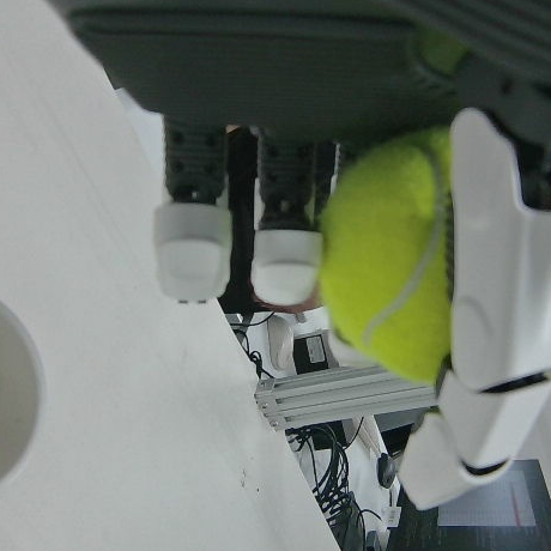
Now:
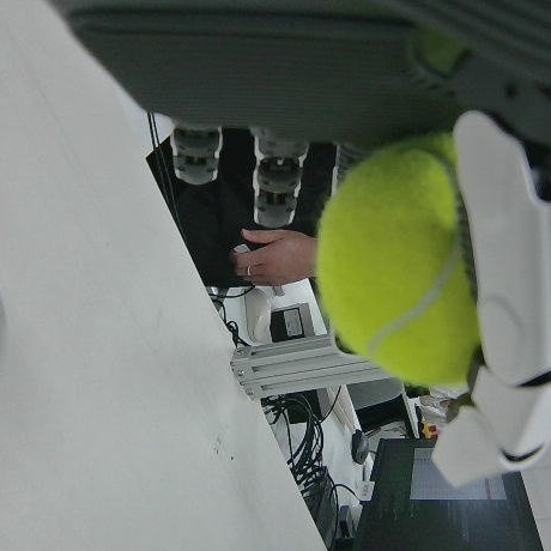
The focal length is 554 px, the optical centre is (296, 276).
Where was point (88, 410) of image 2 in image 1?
[119, 450]
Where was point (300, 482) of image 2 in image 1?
[325, 509]
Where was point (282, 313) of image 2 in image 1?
[304, 340]
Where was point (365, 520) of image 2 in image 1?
[393, 547]
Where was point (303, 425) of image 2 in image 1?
[328, 452]
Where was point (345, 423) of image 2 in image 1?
[371, 447]
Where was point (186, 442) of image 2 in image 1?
[213, 476]
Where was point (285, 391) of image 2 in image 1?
[310, 422]
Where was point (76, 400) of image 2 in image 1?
[107, 441]
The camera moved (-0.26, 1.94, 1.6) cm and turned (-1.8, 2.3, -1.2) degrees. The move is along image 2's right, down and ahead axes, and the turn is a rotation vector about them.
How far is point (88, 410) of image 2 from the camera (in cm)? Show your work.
In image 1: (119, 450)
Lens distortion: small
Without the rotation = (119, 450) rotated by (1.8, -2.3, 1.2) degrees = (92, 429)
Disparity in y = 429 - 410 = 19 px
Pixels from centre = 429 - 276 = 153 px
Depth = (focal length · move down - pixels from centre · move ahead) / disparity = (554 · 1.94 - 153 · 1.6) / 19 = (1074.76 - 244.8) / 19 = 829.96 / 19 = 43.7 cm
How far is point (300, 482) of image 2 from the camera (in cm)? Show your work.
In image 1: (325, 509)
Lens distortion: small
Without the rotation = (325, 509) rotated by (1.8, -2.3, 1.2) degrees = (298, 489)
Disparity in y = 489 - 482 = 7 px, too small to triangulate
Estimated depth ≈ 95.2 cm
